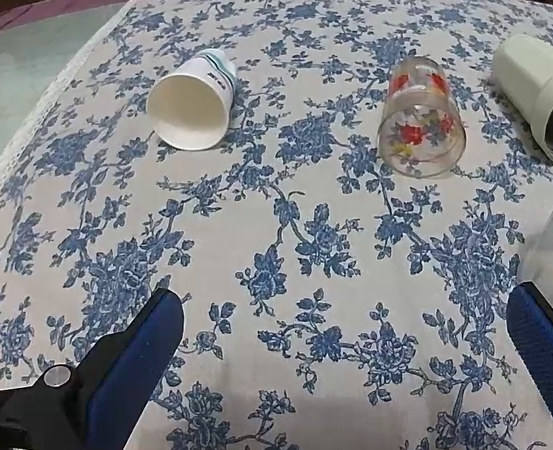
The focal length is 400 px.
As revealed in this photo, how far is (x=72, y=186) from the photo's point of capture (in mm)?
316

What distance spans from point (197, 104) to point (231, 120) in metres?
0.056

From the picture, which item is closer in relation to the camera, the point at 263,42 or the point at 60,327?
the point at 60,327

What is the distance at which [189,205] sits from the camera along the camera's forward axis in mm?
291

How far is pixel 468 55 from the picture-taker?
0.426 m

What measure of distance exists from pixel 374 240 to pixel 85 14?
70.3cm

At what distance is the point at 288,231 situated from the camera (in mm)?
271

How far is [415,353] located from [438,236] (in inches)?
3.49

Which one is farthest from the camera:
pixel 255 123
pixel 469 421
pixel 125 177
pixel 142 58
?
pixel 142 58

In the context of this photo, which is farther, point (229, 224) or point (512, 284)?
point (229, 224)

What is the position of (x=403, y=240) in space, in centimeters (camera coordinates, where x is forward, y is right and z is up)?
(25.7, 8.3, -1.1)

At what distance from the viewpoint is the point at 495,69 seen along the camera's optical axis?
345 millimetres

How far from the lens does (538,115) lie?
10.53 inches

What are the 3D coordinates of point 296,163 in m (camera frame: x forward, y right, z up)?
(0.313, 0.015, 0.048)

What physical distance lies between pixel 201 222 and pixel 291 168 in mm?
83

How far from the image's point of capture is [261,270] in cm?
25.2

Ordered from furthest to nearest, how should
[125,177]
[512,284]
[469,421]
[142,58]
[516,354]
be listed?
1. [142,58]
2. [125,177]
3. [512,284]
4. [516,354]
5. [469,421]

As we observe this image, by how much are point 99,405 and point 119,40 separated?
0.562m

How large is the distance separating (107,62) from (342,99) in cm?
32.0

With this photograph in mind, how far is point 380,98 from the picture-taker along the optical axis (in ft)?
1.206

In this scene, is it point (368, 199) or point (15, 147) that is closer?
point (368, 199)

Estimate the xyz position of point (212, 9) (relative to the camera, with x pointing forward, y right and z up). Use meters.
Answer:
(0.546, -0.110, 0.322)

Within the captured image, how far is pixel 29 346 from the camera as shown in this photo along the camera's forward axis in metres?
0.222
